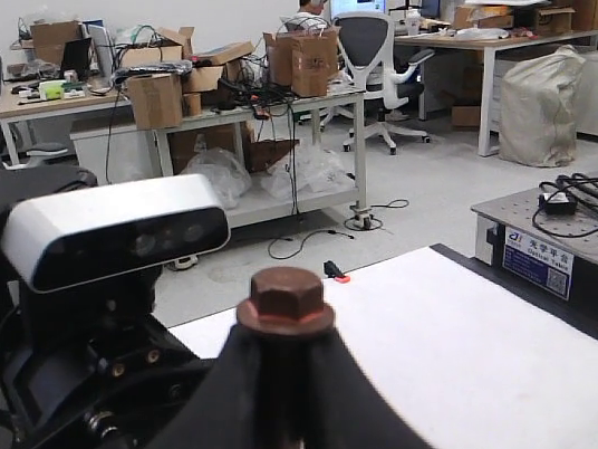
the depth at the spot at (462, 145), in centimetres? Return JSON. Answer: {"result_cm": 427.7}
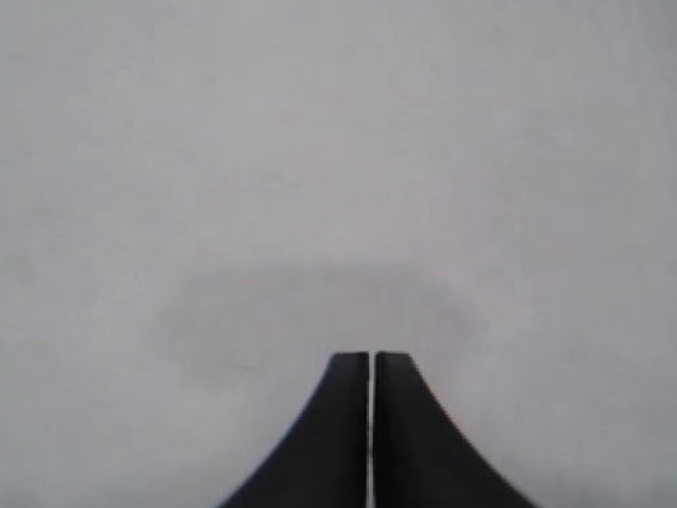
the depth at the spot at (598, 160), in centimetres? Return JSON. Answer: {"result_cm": 21.8}
